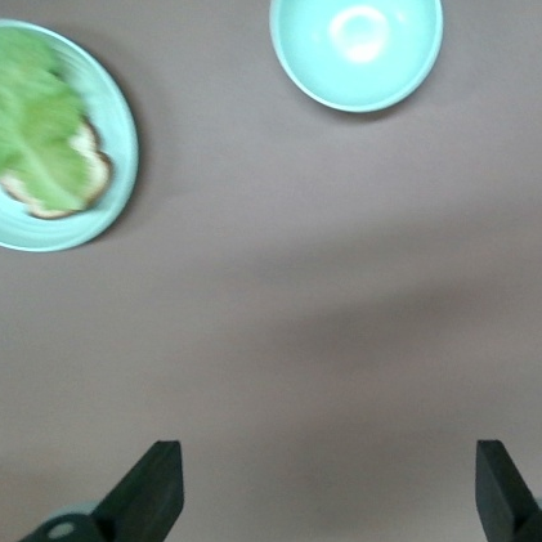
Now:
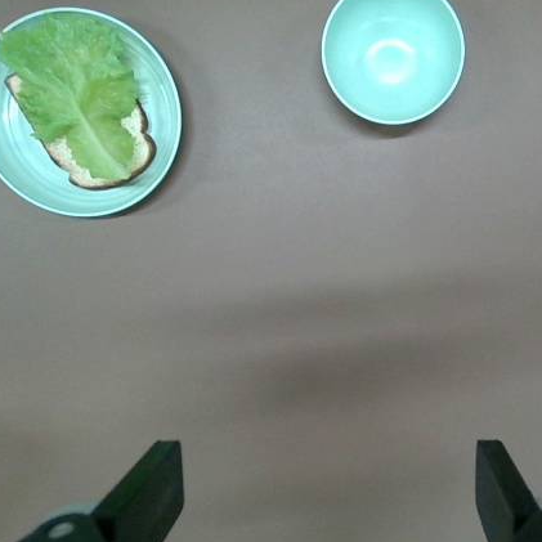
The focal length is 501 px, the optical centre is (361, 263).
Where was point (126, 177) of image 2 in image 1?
[84, 204]
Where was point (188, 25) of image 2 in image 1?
[127, 22]
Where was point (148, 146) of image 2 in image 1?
[104, 165]
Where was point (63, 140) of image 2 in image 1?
[12, 172]
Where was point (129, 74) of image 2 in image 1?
[67, 88]
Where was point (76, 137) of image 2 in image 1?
[23, 167]
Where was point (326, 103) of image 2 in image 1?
[293, 91]
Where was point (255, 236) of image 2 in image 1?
[235, 248]
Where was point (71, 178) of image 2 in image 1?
[30, 210]
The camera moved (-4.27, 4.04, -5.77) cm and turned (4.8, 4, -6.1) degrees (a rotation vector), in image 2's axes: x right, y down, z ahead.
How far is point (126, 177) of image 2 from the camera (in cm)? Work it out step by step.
In image 1: (84, 204)
Lens distortion: small
With the camera's turn undone = (84, 204) rotated by (-4.8, -4, 6.1) degrees = (45, 213)
Shift in x = 45 - 126 = -81 px
Pixels from centre = 45 - 361 = -316 px
Depth = (focal length * move right - pixels from centre * move ahead) / shift = (501 * (-4.27) - (-316) * (-5.77)) / (-81) = (-2139.27 - 1823.32) / (-81) = -3962.59 / (-81) = 48.9 cm
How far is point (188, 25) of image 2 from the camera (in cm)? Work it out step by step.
In image 1: (127, 22)
Lens distortion: small
With the camera's turn undone = (127, 22) rotated by (-4.8, -4, 6.1) degrees = (118, 40)
Shift in x = 118 - 188 = -70 px
Pixels from centre = 118 - 361 = -243 px
Depth = (focal length * move right - pixels from centre * move ahead) / shift = (501 * (-4.27) - (-243) * (-5.77)) / (-70) = (-2139.27 - 1402.11) / (-70) = -3541.38 / (-70) = 50.6 cm
